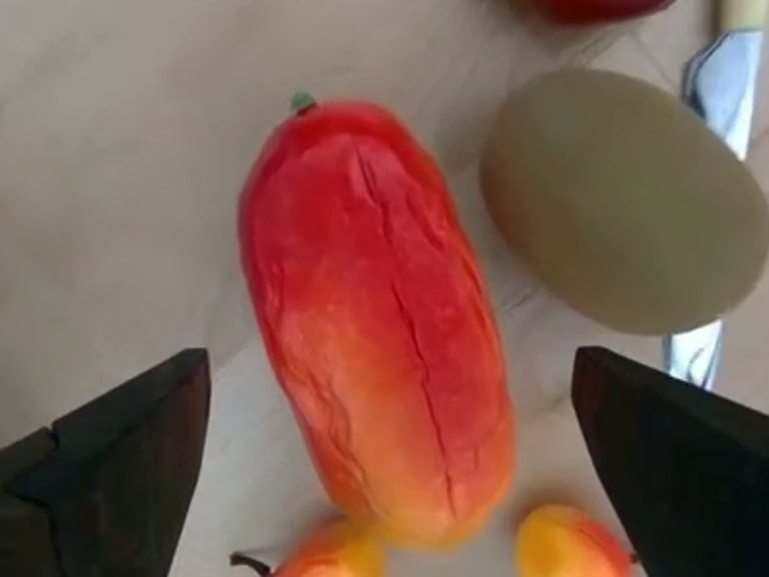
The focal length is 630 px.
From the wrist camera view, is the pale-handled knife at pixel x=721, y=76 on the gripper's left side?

No

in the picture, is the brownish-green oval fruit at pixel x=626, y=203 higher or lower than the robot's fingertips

Higher

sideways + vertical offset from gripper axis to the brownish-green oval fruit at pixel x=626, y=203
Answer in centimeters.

5.0 cm right, then 2.3 cm up

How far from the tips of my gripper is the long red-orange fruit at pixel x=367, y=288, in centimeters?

2.2 cm

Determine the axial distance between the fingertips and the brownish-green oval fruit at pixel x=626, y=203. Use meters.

0.029 m

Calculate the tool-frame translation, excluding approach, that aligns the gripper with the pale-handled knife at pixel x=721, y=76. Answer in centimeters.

9.3 cm right, then 4.5 cm up

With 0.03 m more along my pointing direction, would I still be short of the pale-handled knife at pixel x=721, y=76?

Yes

